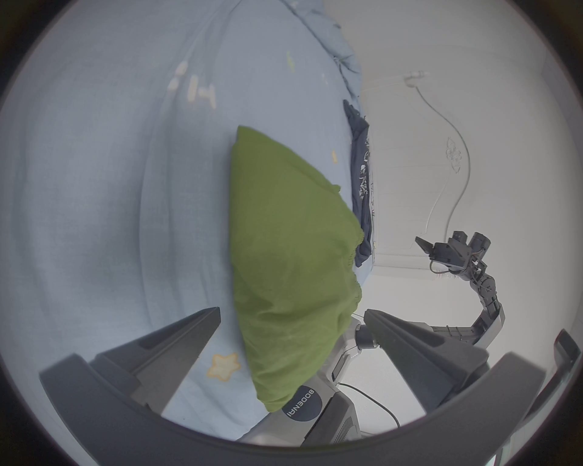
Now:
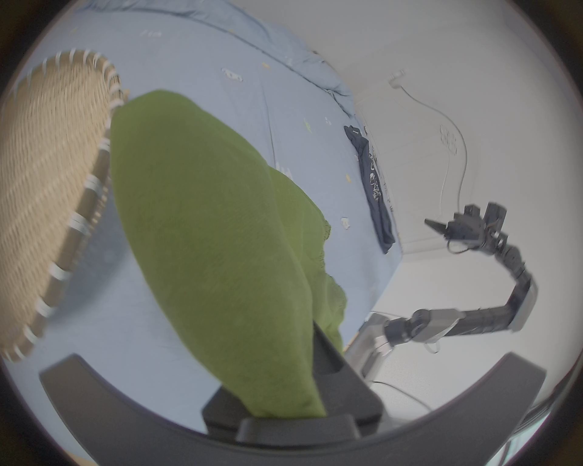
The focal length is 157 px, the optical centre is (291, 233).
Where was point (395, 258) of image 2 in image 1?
[367, 269]
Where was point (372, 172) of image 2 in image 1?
[363, 164]
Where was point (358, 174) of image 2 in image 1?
[348, 159]
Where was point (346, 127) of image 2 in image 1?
[346, 102]
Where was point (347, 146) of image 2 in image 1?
[342, 121]
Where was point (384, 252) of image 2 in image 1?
[359, 264]
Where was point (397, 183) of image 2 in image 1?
[385, 186]
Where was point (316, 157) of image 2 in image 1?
[290, 103]
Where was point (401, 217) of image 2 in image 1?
[381, 225]
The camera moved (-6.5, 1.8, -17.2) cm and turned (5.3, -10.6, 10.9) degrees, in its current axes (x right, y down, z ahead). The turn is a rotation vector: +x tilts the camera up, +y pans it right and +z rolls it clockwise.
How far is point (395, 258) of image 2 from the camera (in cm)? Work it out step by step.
Match in image 1: (367, 269)
Lens distortion: too large to triangulate
Depth by eye ~ 82.5 cm
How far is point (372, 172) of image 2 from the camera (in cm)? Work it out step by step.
Match in image 1: (363, 164)
Lens distortion: too large to triangulate
Depth by eye ~ 72.6 cm
